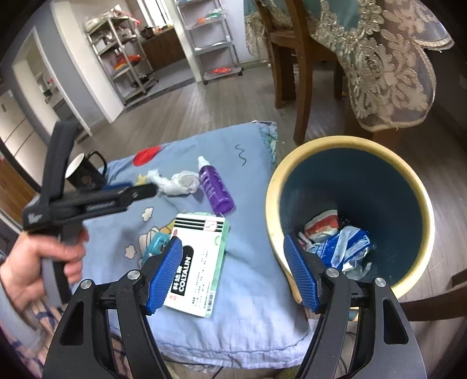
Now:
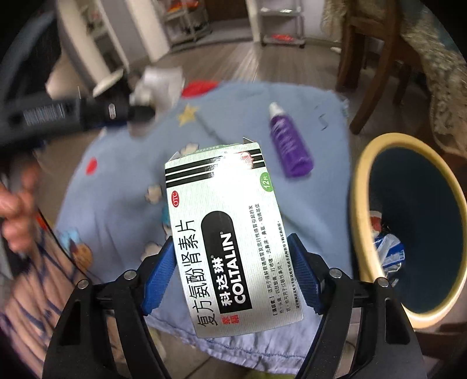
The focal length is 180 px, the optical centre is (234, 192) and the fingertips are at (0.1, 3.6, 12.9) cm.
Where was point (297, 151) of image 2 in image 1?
[216, 196]
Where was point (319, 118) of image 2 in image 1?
[239, 156]
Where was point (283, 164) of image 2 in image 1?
[212, 206]
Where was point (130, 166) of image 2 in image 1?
[108, 233]
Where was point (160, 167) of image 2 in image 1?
[130, 231]
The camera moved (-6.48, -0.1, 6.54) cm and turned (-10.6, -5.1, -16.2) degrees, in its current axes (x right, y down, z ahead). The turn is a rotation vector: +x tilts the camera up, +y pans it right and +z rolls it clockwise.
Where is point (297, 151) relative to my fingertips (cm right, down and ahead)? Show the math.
Match in image 1: (216, 196)
Lens distortion: small
Corrected for the turn = (216, 196) rotated by (10.6, 5.1, 16.2) degrees = (236, 160)
Disparity in x = 236 - 297 = -61 px
Pixels from centre = 236 - 234 = 2 px
Depth = (focal length × move right - pixels from centre × move ahead) / disparity = (180 × (-6.48) - 2 × 6.54) / (-61) = (-1166.4 - 13.08) / (-61) = -1179.48 / (-61) = 19.3 cm
Right of the camera ≈ 7.2 cm
Down from the camera ≈ -4.7 cm
Offset = (right, down, depth) - fingertips = (7.2, -4.7, 19.3) - (0.1, 3.6, 12.9) = (7.1, -8.3, 6.4) cm
Is that point where the fingertips would close? no
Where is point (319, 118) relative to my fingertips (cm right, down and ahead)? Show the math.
Match in image 1: (239, 156)
Lens distortion: too large to triangulate
Estimated depth ≈ 23.2 cm
Right of the camera ≈ 12.8 cm
Down from the camera ≈ -11.1 cm
Offset = (right, down, depth) - fingertips = (12.8, -11.1, 23.2) - (0.1, 3.6, 12.9) = (12.7, -14.7, 10.3) cm
Is that point where the fingertips would close? no
